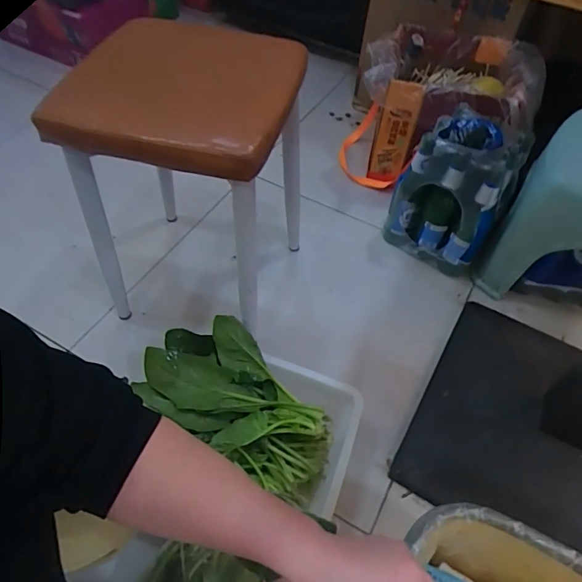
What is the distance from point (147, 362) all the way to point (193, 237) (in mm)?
385

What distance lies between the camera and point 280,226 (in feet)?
3.419

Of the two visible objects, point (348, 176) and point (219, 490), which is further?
point (348, 176)

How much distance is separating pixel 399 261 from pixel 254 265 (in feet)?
1.029

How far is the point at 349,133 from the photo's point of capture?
130.8cm

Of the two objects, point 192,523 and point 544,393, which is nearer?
point 192,523

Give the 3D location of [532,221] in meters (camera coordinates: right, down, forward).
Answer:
(0.452, -0.131, 0.852)

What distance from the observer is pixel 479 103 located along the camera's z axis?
0.938m

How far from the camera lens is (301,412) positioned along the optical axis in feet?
2.195

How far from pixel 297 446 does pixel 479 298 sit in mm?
501

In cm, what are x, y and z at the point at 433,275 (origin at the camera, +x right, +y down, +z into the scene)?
(30.5, -3.4, 97.8)

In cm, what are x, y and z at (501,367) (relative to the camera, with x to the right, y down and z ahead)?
(37.4, 13.5, 81.1)

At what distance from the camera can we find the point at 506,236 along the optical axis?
0.896m

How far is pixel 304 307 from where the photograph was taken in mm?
919

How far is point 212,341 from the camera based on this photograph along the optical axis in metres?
0.735

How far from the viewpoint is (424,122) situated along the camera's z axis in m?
0.988

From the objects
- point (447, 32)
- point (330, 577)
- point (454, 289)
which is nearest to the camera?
point (330, 577)

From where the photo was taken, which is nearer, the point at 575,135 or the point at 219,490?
the point at 219,490

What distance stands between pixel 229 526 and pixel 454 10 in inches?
47.98

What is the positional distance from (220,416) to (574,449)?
0.530 m

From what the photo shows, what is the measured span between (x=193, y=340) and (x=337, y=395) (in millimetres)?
247

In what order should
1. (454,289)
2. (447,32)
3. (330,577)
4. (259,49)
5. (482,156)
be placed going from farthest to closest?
1. (447,32)
2. (454,289)
3. (482,156)
4. (259,49)
5. (330,577)

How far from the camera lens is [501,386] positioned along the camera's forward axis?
2.560 ft
